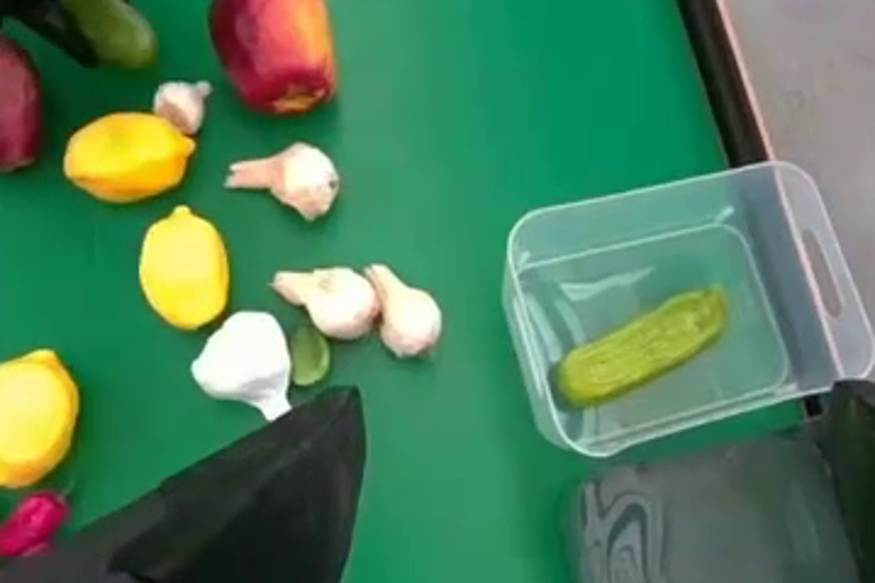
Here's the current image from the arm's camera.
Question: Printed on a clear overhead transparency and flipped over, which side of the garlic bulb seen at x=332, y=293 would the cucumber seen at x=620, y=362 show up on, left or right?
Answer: Left

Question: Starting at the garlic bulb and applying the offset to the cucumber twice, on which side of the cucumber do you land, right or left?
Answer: Right

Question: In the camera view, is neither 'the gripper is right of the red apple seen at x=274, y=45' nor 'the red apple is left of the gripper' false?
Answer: Yes

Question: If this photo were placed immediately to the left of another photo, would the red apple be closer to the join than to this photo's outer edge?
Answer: No

